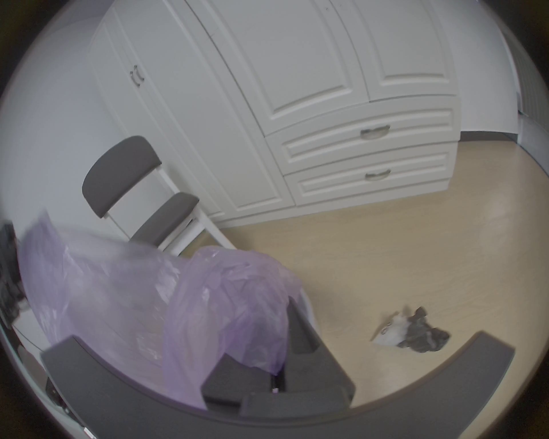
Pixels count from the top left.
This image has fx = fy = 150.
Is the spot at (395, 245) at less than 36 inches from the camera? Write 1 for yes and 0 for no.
1
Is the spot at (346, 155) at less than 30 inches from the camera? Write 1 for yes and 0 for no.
1
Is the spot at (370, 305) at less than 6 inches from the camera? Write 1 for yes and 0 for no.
0
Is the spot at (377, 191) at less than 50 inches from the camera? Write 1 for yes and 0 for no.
1
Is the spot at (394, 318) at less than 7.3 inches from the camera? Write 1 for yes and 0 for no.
0
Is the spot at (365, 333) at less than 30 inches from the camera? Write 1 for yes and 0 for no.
1
